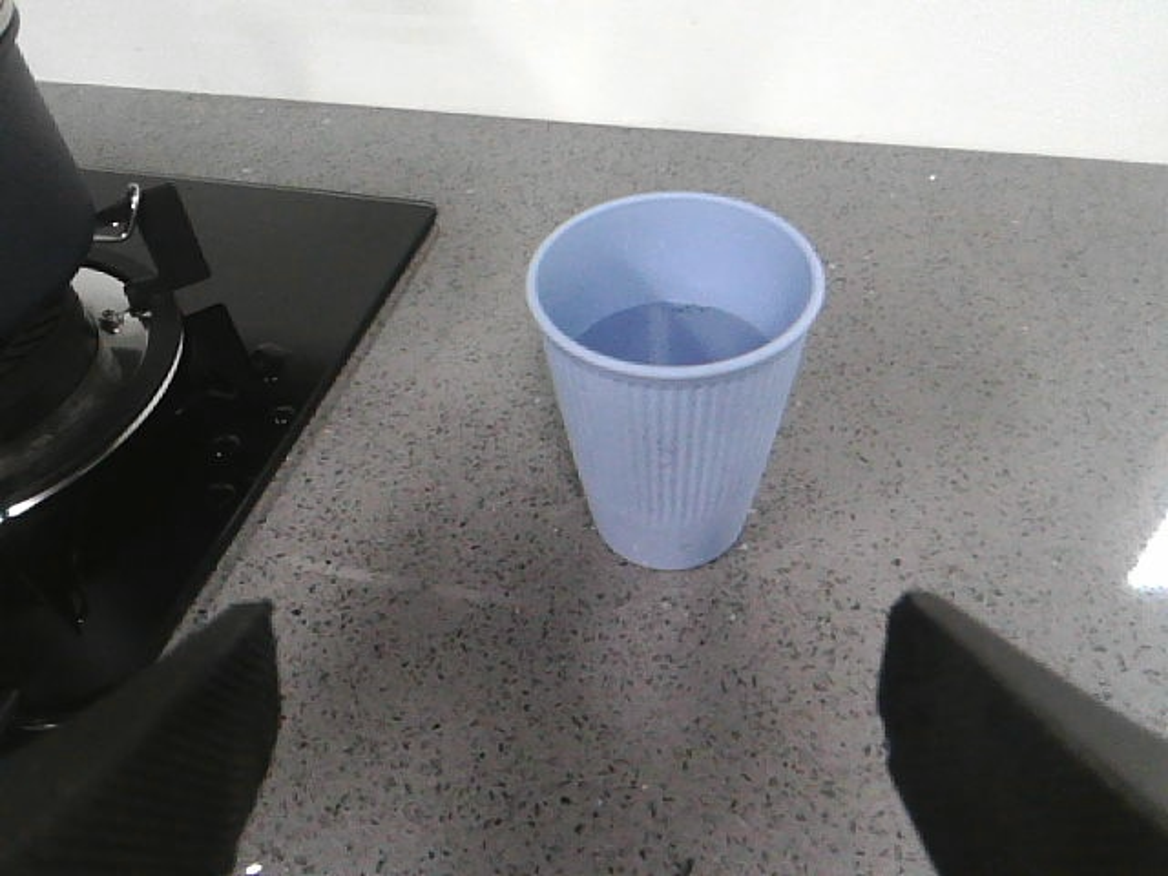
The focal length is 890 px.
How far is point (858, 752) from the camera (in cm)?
26.3
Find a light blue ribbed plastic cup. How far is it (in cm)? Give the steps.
Pixel: (676, 302)
Endpoints: (595, 519), (707, 193)
Span in the image = sqrt((707 - 595)^2 + (519 - 193)^2) = 345 px
Actual span ≈ 11.1 cm
Depth = focal length * actual span / span in the image = 890 * 11.1 / 345 = 28.6 cm
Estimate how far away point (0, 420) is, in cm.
33.9
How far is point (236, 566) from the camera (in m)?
0.321
